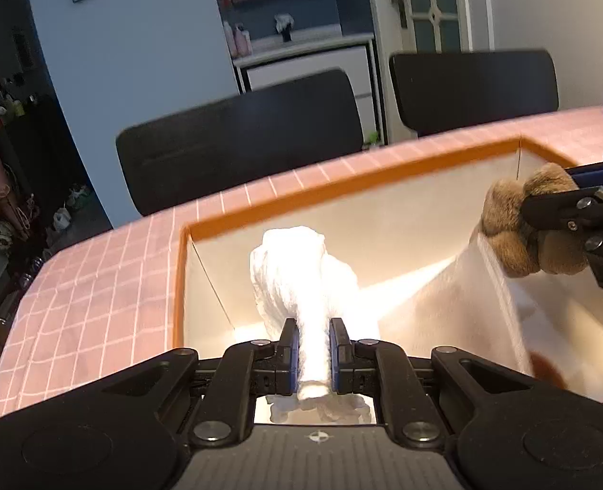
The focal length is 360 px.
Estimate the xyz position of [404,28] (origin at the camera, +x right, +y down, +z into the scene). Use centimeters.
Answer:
(52.4, -113.6, 156.3)

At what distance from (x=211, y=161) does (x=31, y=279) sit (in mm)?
2083

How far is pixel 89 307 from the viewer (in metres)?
0.367

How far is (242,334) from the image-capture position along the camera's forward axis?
296mm

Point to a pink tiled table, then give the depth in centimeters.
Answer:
[92,277], 41.8 centimeters

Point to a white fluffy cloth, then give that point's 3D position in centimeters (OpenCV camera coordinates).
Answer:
(302, 277), at (0.0, 1.3, 14.3)

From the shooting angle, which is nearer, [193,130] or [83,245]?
[83,245]

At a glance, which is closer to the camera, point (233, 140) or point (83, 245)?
point (83, 245)

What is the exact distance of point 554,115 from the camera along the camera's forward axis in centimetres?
57.0

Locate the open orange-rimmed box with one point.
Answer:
(355, 179)

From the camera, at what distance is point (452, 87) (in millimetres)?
616

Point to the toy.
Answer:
(522, 229)

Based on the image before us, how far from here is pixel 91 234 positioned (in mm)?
2198

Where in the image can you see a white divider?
[493,267]

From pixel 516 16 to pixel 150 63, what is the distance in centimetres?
154.5

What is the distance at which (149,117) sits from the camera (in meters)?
1.592

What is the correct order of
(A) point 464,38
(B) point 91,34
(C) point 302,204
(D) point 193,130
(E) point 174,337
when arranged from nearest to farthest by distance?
(E) point 174,337
(C) point 302,204
(D) point 193,130
(A) point 464,38
(B) point 91,34

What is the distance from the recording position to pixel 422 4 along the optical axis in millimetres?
1315

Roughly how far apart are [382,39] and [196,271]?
1.843 meters

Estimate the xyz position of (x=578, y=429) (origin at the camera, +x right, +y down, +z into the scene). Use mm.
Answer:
(55, 37, 48)

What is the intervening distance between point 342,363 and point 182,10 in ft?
5.834

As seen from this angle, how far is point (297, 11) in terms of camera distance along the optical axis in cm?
195.1
